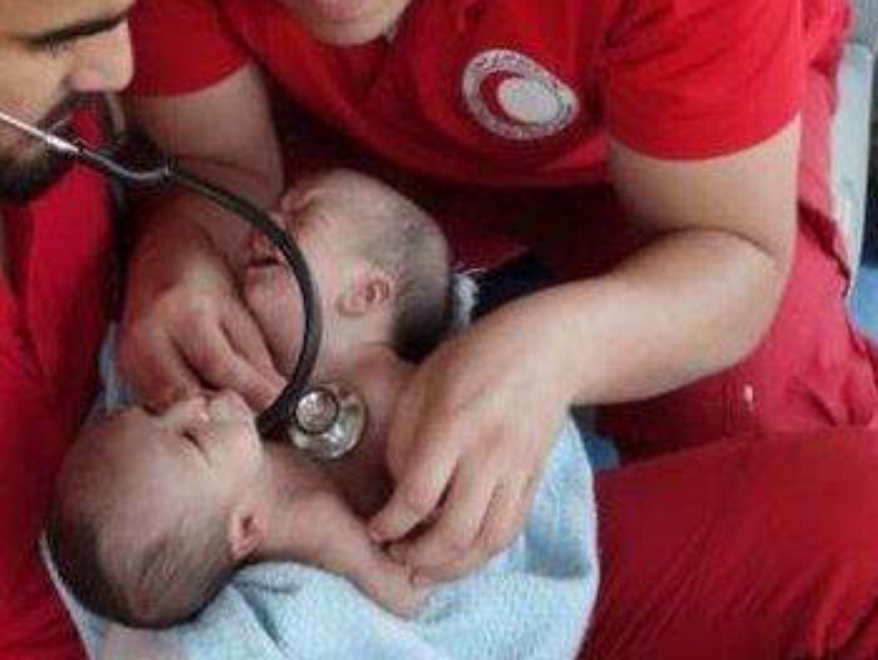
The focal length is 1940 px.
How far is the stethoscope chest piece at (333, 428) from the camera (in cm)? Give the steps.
Edge pixels: (289, 424), (368, 423)
True size ≈ 5.6 cm
Size in pixels = √((368 - 289)² + (424 - 423)²) = 79 px
Depth = focal length · true size / size in pixels = 1940 · 5.6 / 79 = 137.5 cm
